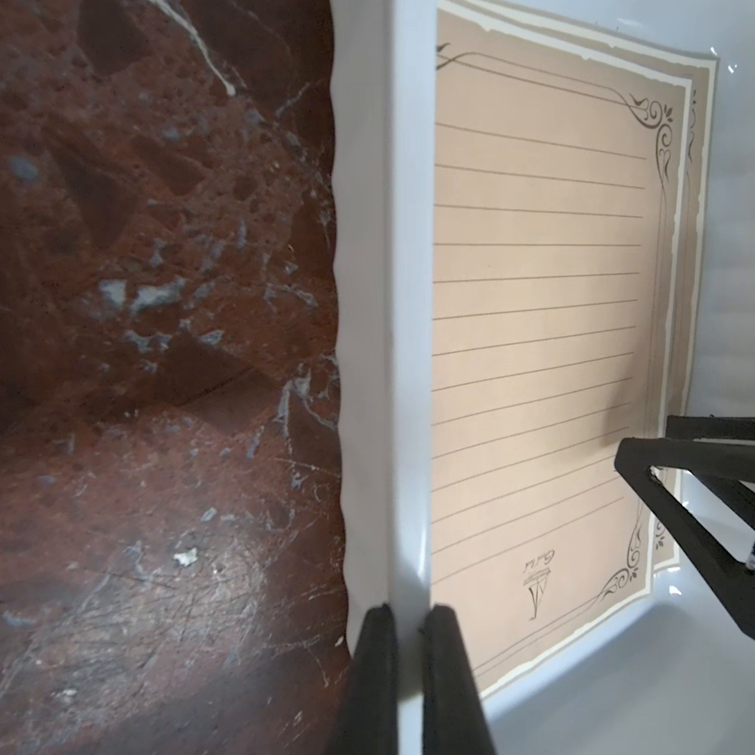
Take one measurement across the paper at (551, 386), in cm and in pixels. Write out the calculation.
True size ~ 25.6 cm
Edge pixels: (533, 659), (577, 25)
Size in the image = sqrt((577 - 533)**2 + (659 - 25)**2) = 636 px
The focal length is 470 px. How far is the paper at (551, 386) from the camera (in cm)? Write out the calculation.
Depth = focal length * true size / size in the image = 470 * 25.6 / 636 = 18.9 cm
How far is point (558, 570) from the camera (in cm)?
22.1
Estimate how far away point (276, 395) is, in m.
0.143
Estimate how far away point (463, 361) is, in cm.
17.4
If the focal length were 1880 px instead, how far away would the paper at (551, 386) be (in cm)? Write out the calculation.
Depth = focal length * true size / size in the image = 1880 * 25.6 / 636 = 75.7 cm
